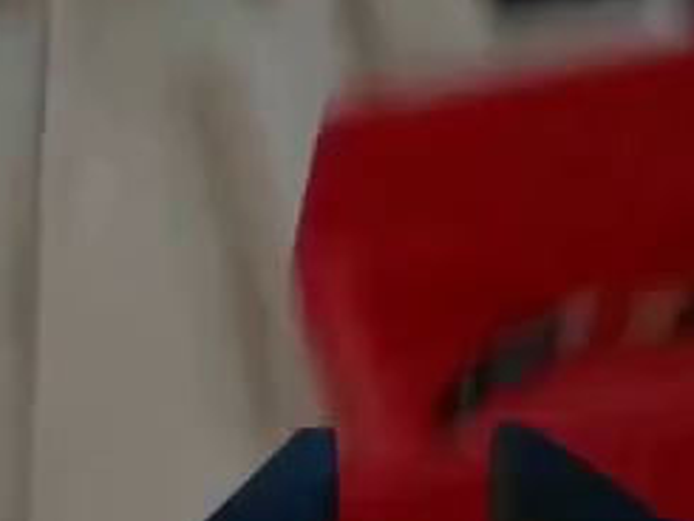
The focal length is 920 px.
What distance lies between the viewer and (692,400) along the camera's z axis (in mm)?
198

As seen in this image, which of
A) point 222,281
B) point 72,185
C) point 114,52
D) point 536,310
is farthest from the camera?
point 114,52

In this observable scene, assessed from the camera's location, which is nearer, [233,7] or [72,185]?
[72,185]

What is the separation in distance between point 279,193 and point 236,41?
10.7cm

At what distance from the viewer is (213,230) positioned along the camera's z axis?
35.4 cm

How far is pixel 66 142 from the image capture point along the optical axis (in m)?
0.391

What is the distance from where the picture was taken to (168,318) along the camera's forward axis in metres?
0.326

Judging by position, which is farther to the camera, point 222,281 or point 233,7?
point 233,7

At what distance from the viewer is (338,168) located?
26.2cm

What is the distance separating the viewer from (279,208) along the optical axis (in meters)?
0.361

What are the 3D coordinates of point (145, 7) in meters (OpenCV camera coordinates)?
(-0.100, -0.125, 0.460)

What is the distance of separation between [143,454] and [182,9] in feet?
0.821

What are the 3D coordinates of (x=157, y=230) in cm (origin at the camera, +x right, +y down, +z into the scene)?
(-7.4, -1.1, 35.5)

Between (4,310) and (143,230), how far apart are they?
0.197 feet

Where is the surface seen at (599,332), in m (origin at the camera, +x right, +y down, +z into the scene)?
(0.078, 0.023, 0.292)

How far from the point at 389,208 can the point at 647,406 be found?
0.331 feet

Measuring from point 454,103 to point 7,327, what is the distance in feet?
0.585

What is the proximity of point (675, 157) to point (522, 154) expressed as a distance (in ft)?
0.159

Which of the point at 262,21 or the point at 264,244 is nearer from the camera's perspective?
the point at 264,244

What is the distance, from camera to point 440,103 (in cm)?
25.8

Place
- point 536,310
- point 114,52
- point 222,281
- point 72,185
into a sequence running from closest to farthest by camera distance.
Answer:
point 536,310
point 222,281
point 72,185
point 114,52

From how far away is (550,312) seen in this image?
295 millimetres

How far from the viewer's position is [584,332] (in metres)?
0.292
